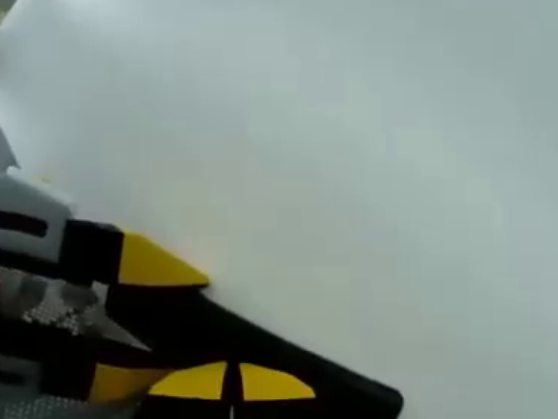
how far is the point at column 356, row 344 from the point at column 427, row 384 in real life
(1) 5.4 centimeters
(2) 3.8 centimeters
(3) 7.6 centimeters
Answer: 2
Need to know the nearer one: the point at column 279, row 217 or the point at column 356, row 344.
(1) the point at column 356, row 344
(2) the point at column 279, row 217
Answer: 1
Need depth of the point at column 151, row 244 from the camera.
(1) 11.2 centimeters
(2) 20.5 centimeters
Answer: 1
How far back from the lens is the point at column 427, row 384?
(1) 5.9 centimeters
(2) 11.0 centimeters
(3) 20.2 centimeters
Answer: 2
The point at column 333, row 378 is how far from the point at column 147, row 280?
(1) 1.5 centimeters
(2) 7.9 centimeters
(3) 2.6 centimeters
(4) 4.6 centimeters
Answer: 2
i need the depth for the point at column 93, row 295
(1) 31.8 centimeters
(2) 8.2 centimeters
(3) 4.2 centimeters
(4) 16.2 centimeters
Answer: 4
